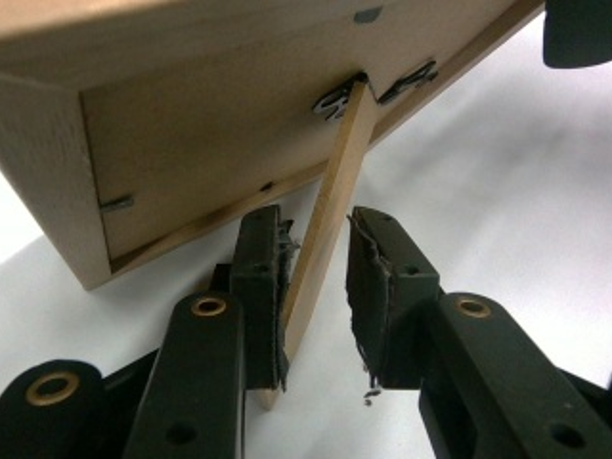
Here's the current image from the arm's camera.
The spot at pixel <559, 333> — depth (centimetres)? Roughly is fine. 15cm.
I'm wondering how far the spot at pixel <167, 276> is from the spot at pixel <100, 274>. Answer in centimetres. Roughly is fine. 2cm.
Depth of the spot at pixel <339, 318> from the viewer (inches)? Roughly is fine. 5in.
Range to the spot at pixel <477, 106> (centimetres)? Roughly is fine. 22cm.
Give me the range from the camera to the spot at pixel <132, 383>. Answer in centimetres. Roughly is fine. 6cm.
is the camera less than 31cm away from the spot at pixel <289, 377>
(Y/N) Y.
